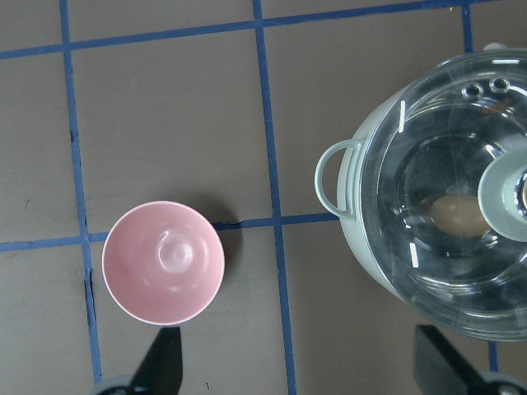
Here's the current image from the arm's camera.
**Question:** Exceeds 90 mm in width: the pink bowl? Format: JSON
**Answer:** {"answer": true}

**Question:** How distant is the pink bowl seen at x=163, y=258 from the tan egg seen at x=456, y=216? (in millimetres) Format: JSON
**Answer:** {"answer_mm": 327}

